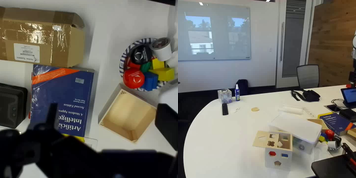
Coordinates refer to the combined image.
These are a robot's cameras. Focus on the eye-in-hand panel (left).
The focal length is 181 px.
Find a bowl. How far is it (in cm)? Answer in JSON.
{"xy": [123, 60], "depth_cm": 50.6}
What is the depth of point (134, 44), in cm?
49.2
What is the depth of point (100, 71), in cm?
56.4
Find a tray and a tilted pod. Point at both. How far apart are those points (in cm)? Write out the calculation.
Tray: pixel (125, 112), depth ≈ 59.3 cm
Tilted pod: pixel (162, 50), depth ≈ 45.3 cm
Gap across the image ≈ 18.0 cm
Depth gap = 59.3 - 45.3 = 14.0 cm
Straight-line distance = sqrt(gap across the image^2 + depth gap^2) = sqrt(18.0^2 + 14.0^2) = 22.8 cm
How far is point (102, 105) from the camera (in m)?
0.596
